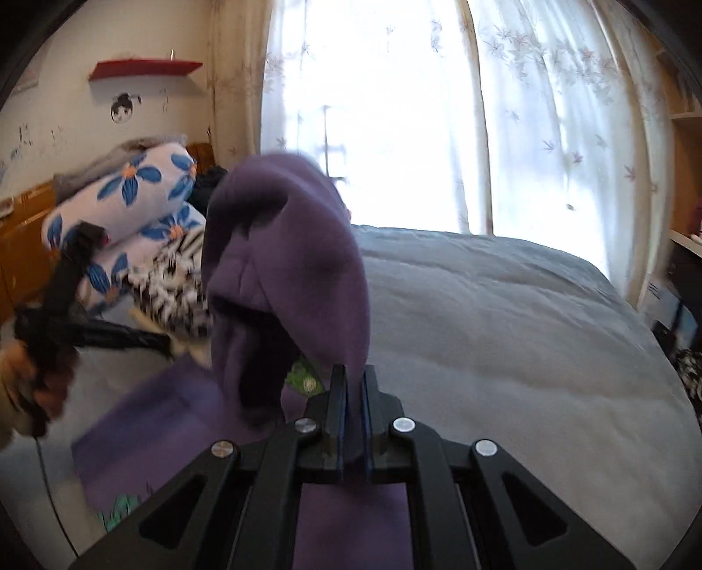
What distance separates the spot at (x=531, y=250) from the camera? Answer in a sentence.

It's 78 cm away.

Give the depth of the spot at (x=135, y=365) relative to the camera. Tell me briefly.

39 cm from the camera.

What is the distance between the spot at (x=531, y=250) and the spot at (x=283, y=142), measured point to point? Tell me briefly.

About 124 cm apart.

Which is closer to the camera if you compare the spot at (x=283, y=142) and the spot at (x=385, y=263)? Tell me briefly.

Should be the spot at (x=385, y=263).

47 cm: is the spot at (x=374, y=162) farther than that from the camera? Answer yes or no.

yes

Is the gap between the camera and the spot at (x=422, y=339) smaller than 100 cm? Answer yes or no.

yes

